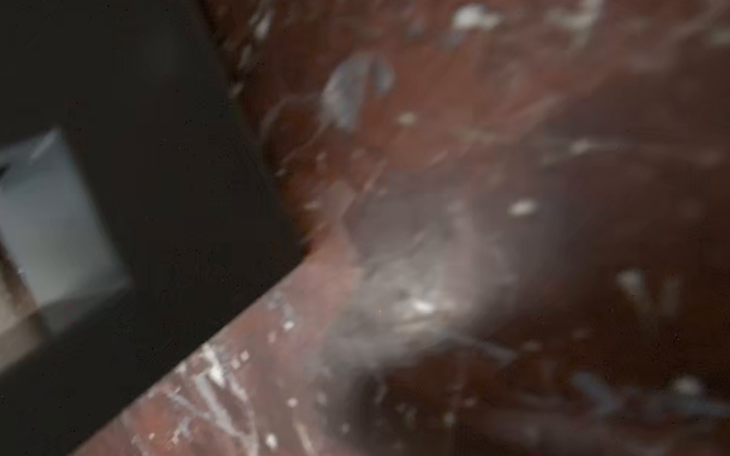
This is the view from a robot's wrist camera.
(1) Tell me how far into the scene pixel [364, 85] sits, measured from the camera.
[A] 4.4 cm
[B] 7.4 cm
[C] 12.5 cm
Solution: B
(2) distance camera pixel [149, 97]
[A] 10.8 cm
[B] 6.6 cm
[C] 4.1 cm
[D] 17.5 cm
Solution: B
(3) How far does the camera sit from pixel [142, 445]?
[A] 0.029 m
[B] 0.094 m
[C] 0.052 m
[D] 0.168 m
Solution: D
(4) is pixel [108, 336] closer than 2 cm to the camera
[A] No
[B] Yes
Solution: A
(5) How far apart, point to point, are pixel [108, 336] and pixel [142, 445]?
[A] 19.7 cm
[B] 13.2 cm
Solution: B
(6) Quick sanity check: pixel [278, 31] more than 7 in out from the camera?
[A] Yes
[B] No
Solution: B
